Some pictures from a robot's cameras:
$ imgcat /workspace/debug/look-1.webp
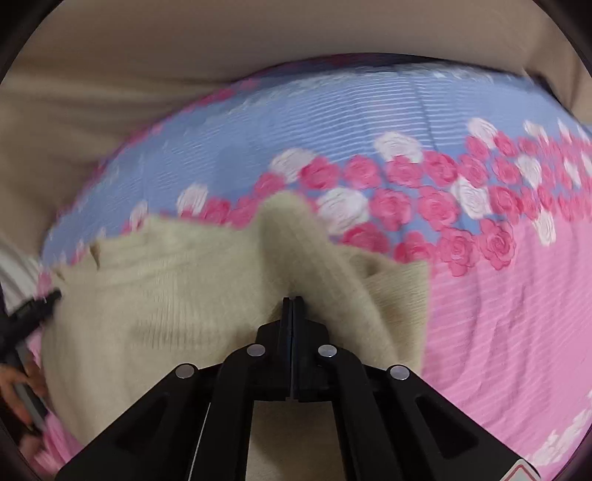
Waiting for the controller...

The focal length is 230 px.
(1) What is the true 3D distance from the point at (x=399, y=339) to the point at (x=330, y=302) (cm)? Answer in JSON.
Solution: {"estimate_cm": 4.2}
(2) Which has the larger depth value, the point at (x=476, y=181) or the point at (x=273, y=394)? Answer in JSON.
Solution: {"estimate": "point at (x=476, y=181)"}
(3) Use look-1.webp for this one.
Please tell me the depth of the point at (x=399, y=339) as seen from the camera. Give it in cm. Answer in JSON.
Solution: {"estimate_cm": 10.3}
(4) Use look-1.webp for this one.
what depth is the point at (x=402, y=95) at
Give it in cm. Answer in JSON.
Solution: {"estimate_cm": 18.0}
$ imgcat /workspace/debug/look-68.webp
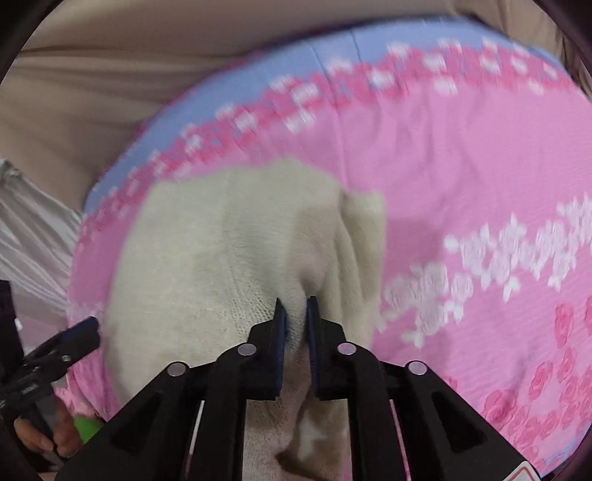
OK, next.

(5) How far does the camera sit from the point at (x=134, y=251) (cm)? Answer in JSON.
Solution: {"estimate_cm": 18.1}
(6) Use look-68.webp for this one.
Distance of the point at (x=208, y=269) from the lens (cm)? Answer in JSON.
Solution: {"estimate_cm": 14.4}
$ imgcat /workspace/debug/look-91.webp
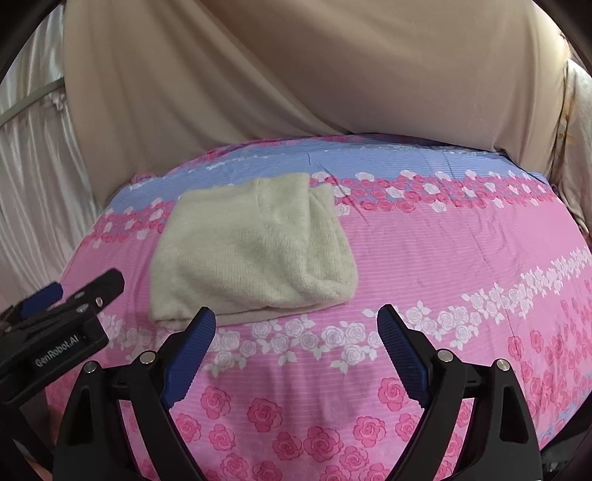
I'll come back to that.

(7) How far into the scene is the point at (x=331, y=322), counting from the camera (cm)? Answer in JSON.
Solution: {"estimate_cm": 24.4}
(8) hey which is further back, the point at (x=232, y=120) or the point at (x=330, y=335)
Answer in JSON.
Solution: {"estimate": "point at (x=232, y=120)"}
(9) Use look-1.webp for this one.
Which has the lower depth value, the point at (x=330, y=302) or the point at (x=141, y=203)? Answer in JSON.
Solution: {"estimate": "point at (x=330, y=302)"}
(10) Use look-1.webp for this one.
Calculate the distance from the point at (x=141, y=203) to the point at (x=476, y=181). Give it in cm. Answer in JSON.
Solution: {"estimate_cm": 35.3}
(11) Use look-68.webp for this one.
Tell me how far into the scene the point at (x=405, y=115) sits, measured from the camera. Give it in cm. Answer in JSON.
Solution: {"estimate_cm": 20.1}
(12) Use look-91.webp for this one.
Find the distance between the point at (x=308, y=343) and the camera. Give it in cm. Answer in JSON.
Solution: {"estimate_cm": 23.1}
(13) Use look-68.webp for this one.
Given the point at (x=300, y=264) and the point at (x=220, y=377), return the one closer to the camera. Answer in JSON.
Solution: {"estimate": "point at (x=220, y=377)"}
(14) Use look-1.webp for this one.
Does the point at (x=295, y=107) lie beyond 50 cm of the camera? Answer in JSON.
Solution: {"estimate": false}
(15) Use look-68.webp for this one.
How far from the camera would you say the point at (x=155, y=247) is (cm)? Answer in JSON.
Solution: {"estimate_cm": 17.3}
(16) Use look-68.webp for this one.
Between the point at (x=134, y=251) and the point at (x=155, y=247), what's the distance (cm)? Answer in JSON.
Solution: {"estimate_cm": 3.4}
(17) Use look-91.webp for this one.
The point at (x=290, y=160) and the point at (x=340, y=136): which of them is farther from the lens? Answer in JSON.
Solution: {"estimate": "point at (x=340, y=136)"}
